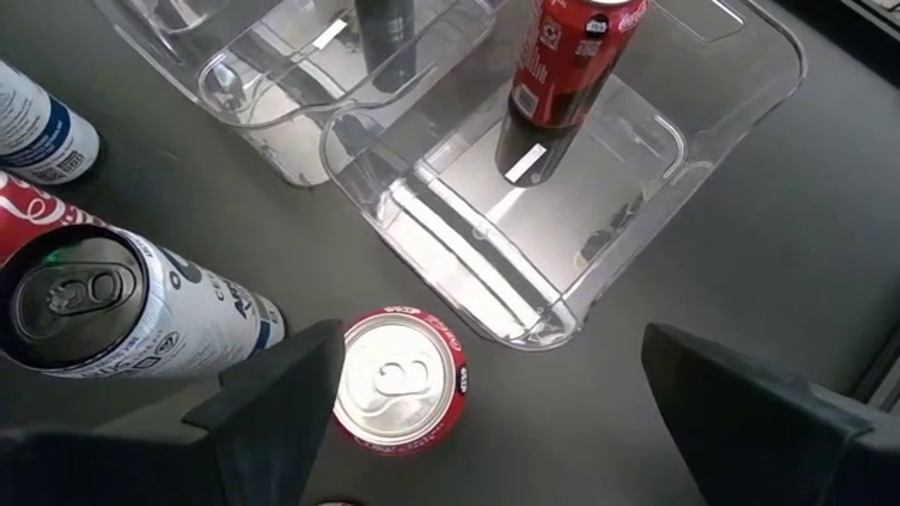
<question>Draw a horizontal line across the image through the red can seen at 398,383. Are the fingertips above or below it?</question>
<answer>In the image, the fingertips are above the red can seen at 398,383.</answer>
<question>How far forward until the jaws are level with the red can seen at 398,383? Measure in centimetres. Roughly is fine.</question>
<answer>Approximately 6cm.</answer>
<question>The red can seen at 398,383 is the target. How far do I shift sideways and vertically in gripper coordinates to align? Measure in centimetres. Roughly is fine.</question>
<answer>It's 3cm to the left and 6cm down in the gripper's frame.</answer>
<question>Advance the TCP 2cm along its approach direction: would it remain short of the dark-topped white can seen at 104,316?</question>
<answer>Yep.</answer>
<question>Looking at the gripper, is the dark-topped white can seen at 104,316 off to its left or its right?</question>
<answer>Looks like left.</answer>
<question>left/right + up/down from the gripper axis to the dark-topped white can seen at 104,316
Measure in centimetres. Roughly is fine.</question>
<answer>It's 14cm to the left and 2cm down.</answer>
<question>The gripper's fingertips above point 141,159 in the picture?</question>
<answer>Nope.</answer>
